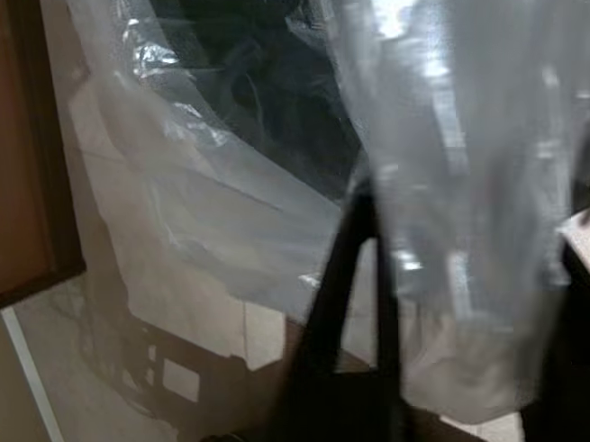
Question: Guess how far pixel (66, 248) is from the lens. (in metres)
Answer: Around 0.873 metres

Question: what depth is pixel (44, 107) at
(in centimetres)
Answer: Around 79.6 centimetres

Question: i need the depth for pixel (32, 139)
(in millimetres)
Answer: Around 797 millimetres

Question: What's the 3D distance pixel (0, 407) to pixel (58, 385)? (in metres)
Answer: Around 0.111 metres

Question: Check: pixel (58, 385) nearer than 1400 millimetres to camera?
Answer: Yes

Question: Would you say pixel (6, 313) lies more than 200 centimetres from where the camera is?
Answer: No

